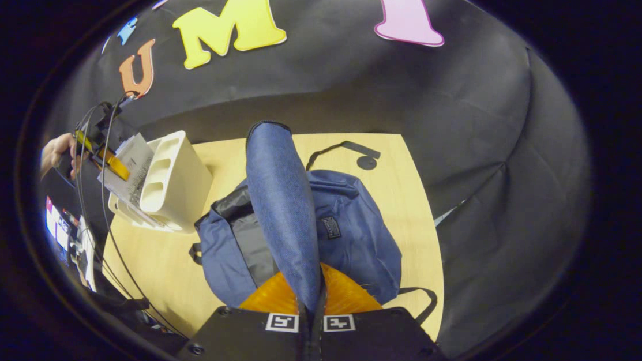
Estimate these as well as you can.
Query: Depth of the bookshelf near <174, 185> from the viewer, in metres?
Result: 0.338 m.
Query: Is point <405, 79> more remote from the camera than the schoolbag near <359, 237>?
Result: yes
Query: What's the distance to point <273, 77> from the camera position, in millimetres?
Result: The depth is 428 mm.
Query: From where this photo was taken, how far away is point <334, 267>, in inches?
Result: Approximately 11.6 in.
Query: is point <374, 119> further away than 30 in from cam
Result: no
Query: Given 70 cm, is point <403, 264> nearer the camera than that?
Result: yes
